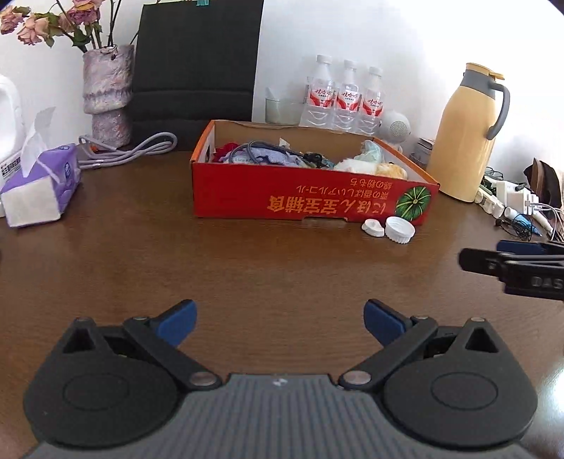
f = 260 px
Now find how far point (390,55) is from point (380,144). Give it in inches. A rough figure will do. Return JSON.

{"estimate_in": 11}

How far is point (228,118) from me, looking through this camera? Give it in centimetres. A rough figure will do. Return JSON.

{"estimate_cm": 48}

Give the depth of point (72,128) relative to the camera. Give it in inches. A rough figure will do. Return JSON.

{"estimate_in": 20}

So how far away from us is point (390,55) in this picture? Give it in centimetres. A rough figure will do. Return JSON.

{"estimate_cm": 50}

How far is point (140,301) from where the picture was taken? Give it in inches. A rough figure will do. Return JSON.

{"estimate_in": 8}

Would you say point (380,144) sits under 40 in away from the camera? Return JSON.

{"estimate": true}

